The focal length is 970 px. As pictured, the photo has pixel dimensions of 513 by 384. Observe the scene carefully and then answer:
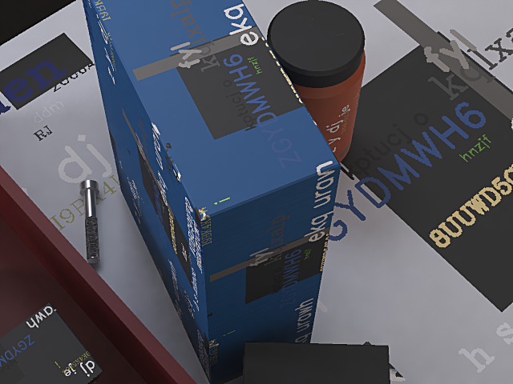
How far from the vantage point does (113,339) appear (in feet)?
1.833

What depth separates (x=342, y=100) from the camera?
0.567 meters

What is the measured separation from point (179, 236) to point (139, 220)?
14.2cm

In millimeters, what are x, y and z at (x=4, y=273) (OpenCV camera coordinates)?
(-154, 50, 593)

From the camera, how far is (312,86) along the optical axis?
552 millimetres

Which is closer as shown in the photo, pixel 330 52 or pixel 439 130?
pixel 330 52

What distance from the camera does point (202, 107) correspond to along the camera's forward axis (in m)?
0.413

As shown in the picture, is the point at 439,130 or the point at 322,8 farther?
the point at 439,130

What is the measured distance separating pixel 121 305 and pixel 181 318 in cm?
7.4

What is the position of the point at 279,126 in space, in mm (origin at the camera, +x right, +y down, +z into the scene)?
(10, -28, 409)

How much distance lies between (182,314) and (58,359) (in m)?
0.098

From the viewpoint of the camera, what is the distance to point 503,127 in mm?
658

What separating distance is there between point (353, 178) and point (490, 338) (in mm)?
135

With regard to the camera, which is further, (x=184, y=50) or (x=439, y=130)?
(x=439, y=130)

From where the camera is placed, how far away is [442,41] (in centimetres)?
69.5

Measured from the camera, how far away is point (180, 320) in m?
0.582

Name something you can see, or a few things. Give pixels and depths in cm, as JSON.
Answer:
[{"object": "bolt", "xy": [90, 218], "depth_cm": 60.6}]

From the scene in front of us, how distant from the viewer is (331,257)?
0.606 metres
